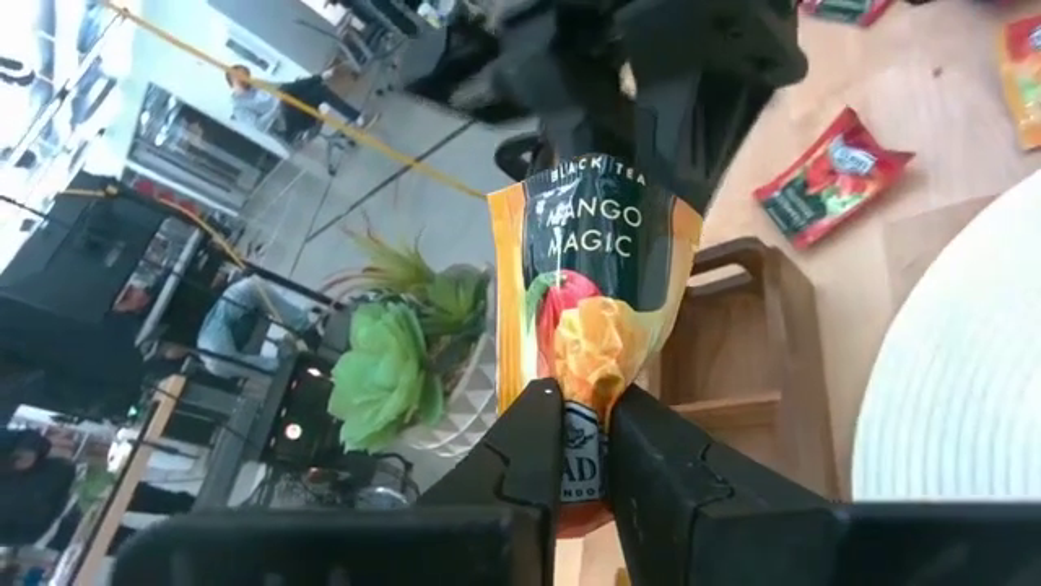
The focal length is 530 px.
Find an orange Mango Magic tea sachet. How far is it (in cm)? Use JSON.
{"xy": [597, 235], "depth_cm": 9.8}
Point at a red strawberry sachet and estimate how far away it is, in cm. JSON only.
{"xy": [843, 171], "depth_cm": 30.6}
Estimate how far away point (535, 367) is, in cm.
10.1
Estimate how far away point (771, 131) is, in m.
0.37
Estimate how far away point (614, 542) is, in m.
0.32
